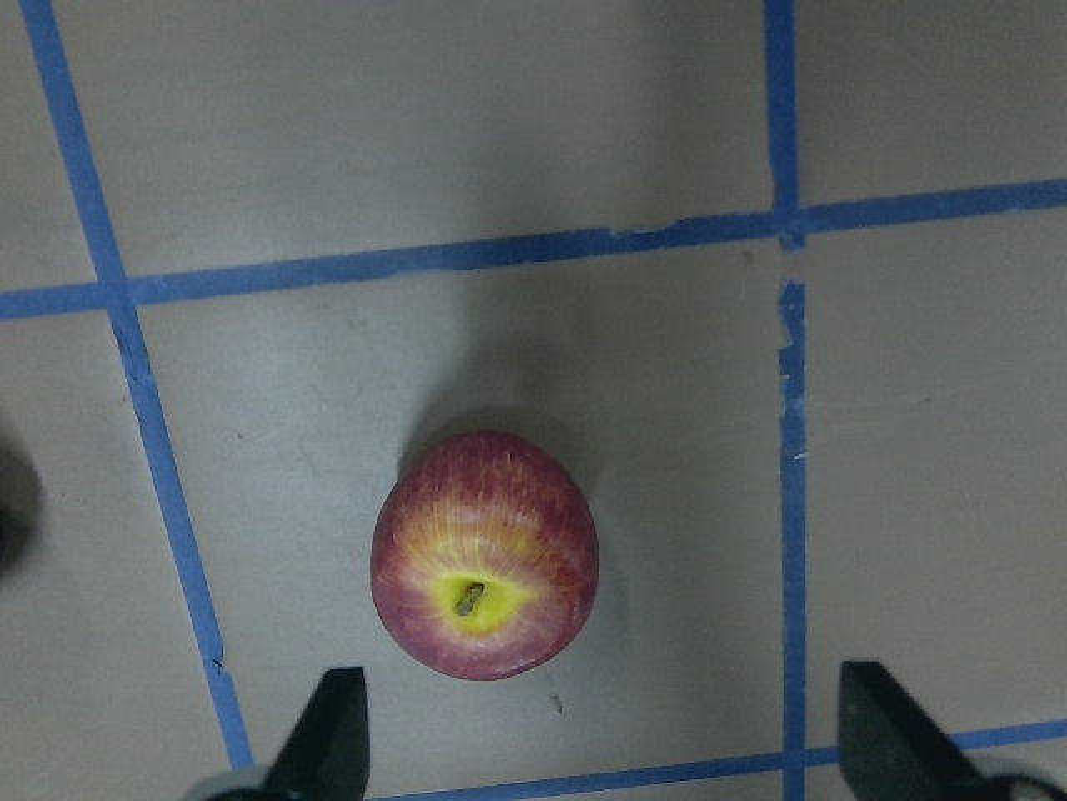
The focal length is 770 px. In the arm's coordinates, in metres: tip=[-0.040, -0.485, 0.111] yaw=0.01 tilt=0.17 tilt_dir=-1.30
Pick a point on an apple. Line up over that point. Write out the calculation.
Apple: at (482, 556)
Going straight down, the gripper lands at: (561, 486)
Gap right in the image: about -0.026 m
Gap up in the image: about -0.014 m
Image right, in the arm's axes = (cos(yaw), sin(yaw)) = (cos(0.01), sin(0.01)) = (1.000, 0.010)
Image up, in the arm's axes = (-sin(yaw), cos(yaw)) = (-0.010, 1.000)
Move = gap right * image right + gap up * image up = -0.026 * (1.000, 0.010) + (-0.014) * (-0.010, 1.000) = (-0.026, -0.014) m
New position = tip + move = (-0.040, -0.485) + (-0.026, -0.014) = (-0.066, -0.499) m
Length of the move = sqrt((-0.026)^2 + (-0.014)^2) = 0.030 m
Lined up already (within 0.02 m)? 0.030 >= 0.02, so no
